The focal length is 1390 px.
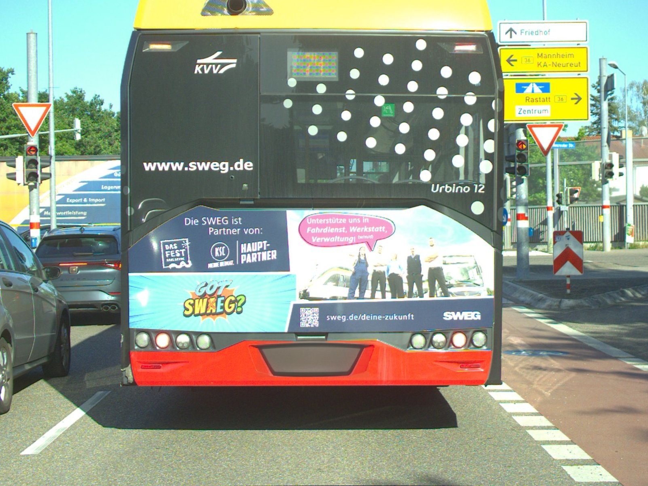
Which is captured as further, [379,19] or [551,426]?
[551,426]

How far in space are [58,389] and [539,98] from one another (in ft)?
65.1

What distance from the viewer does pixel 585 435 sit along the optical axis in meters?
9.79

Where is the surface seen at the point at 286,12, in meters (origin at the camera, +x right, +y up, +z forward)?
(-0.24, 1.49, 9.06)

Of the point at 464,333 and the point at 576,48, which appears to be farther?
the point at 576,48

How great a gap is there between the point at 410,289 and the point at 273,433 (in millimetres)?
1593

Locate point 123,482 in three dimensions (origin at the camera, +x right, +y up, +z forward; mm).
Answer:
(-1183, -1403, 8206)

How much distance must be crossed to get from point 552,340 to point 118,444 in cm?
882

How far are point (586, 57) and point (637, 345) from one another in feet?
49.6

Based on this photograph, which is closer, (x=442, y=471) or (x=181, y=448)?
(x=442, y=471)

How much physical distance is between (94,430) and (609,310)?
44.9 ft

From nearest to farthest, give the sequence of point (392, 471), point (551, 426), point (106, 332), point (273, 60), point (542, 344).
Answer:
point (392, 471)
point (273, 60)
point (551, 426)
point (542, 344)
point (106, 332)

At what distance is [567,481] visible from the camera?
804cm

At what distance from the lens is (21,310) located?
11.3 m

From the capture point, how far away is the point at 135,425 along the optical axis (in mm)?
10166

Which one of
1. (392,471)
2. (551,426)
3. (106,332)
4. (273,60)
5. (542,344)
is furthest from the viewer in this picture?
(106,332)

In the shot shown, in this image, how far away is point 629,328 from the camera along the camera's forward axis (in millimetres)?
18973

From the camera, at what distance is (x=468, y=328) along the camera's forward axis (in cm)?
909

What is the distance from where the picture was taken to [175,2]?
9.15 m

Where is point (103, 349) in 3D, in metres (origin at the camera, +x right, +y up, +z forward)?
(-2.59, -1.24, 16.35)

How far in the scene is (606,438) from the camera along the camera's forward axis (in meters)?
9.61

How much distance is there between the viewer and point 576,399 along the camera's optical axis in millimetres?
11673

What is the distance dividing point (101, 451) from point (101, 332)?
9.73 m
